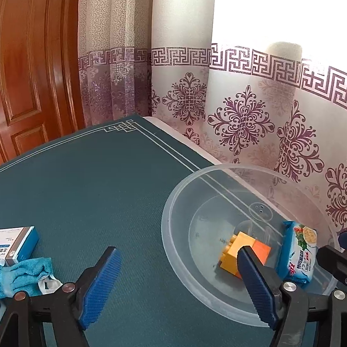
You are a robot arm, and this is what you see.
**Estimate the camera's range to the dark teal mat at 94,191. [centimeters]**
26.9 centimeters

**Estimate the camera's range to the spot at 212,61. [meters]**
0.273 meters

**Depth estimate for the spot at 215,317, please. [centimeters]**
13.3 centimeters

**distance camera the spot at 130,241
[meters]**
0.202 meters

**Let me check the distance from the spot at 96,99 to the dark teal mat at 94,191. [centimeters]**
34.7 centimeters

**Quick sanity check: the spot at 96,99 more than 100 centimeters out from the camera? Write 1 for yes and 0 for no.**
0

